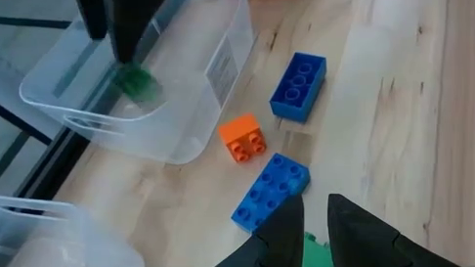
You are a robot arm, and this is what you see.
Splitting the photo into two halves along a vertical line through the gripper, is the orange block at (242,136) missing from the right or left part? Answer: right
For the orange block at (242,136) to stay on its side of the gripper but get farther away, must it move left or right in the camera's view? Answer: left
